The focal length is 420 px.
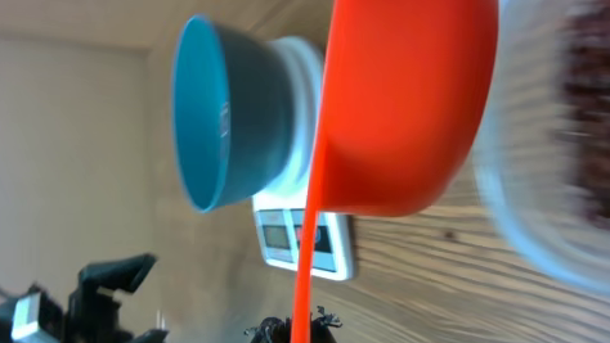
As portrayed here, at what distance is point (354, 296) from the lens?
1.144ft

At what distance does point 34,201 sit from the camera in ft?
3.156

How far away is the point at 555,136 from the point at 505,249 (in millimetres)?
91

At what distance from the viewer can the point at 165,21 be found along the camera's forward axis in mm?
871

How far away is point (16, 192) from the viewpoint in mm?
942

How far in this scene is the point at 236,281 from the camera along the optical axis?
59.0cm

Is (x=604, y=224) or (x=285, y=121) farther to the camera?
(x=285, y=121)

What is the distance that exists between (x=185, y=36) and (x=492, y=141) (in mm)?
311

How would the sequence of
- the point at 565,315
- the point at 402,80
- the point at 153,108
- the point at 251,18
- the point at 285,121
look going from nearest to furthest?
the point at 402,80 < the point at 565,315 < the point at 285,121 < the point at 251,18 < the point at 153,108

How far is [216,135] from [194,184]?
0.200 ft

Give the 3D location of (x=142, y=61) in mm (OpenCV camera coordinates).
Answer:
(-410, -278, 1060)

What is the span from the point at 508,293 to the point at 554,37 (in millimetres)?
139

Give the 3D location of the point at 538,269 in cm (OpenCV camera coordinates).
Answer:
(12.0, 5.0, 21.2)

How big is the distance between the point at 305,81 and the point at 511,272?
0.673 feet

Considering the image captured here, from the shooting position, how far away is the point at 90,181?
3.353 feet

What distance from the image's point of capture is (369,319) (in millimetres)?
331

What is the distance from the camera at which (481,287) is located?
0.241 m

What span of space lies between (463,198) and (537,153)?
10.0 cm

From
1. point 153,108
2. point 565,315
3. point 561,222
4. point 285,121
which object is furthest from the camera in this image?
point 153,108

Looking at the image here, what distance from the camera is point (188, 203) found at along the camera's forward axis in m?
0.795

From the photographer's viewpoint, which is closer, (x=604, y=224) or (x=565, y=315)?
(x=604, y=224)

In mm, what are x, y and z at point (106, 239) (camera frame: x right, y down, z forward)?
(-506, 174, 1051)

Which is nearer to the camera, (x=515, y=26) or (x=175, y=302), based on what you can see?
(x=515, y=26)
